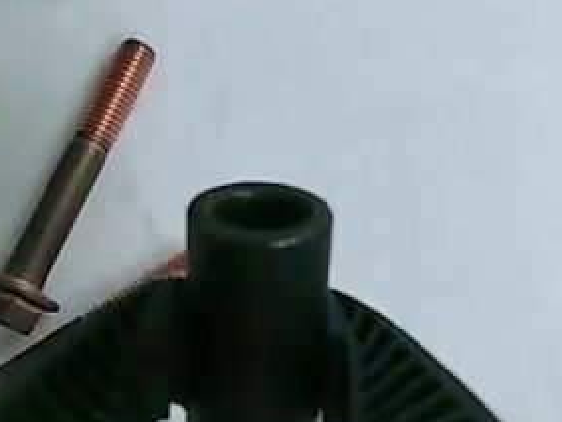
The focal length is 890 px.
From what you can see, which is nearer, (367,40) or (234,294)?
(234,294)

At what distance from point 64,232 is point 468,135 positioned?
0.103 metres

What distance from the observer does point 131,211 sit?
0.713ft

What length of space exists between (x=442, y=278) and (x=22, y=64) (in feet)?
0.383

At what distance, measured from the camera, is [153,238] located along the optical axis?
0.217m

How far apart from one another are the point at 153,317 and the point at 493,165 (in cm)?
12.7

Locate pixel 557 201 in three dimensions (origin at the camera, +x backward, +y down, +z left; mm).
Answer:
(-227, -3, -70)

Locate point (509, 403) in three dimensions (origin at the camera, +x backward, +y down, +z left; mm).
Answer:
(-217, 46, -55)

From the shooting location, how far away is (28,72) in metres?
0.221

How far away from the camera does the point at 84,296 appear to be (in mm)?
213

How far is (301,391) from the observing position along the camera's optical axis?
128 mm

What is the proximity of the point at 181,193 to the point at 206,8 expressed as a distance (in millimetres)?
49

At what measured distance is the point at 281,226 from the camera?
5.15 inches

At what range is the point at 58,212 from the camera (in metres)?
0.207

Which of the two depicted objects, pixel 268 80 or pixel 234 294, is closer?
pixel 234 294

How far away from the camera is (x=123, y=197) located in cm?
21.8

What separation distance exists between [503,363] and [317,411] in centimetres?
9.8

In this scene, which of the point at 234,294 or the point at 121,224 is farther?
the point at 121,224

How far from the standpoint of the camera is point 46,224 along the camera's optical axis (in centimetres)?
20.6

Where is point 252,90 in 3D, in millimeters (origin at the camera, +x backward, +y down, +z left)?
(-225, -31, 7)

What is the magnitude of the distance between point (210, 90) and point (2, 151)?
0.173 feet
